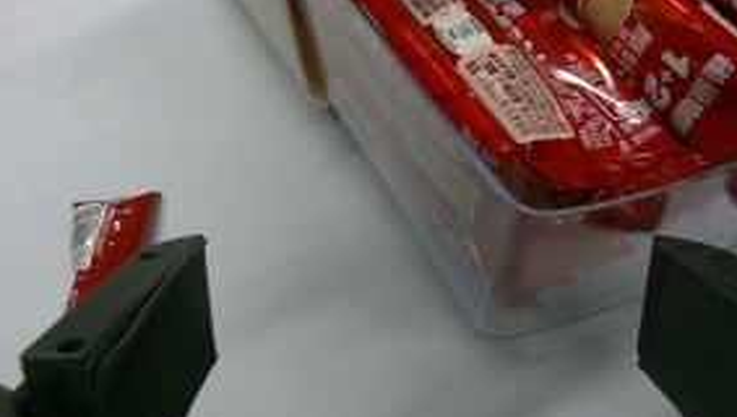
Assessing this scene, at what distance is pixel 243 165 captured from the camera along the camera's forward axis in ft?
0.632

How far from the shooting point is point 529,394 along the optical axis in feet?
0.430

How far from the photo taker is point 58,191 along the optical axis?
0.198 m

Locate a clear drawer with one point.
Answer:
[441,191]

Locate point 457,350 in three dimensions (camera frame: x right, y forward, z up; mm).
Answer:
(22, 140, -36)

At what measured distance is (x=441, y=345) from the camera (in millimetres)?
142

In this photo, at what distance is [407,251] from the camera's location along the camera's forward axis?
161mm

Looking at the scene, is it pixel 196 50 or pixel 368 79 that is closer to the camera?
pixel 368 79

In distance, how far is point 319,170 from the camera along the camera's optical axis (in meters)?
0.186

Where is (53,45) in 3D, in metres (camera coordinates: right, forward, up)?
(-0.143, 0.260, 0.074)

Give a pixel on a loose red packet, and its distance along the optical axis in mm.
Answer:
[105, 235], 165 mm

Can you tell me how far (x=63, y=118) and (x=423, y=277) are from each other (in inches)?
6.30

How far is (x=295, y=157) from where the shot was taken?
19.1 cm

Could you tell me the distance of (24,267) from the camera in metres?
0.178

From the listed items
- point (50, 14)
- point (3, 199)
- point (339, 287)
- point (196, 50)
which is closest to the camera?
point (339, 287)

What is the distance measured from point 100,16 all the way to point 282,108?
0.410ft

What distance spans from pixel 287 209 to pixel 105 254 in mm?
53

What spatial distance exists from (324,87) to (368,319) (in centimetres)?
7.3
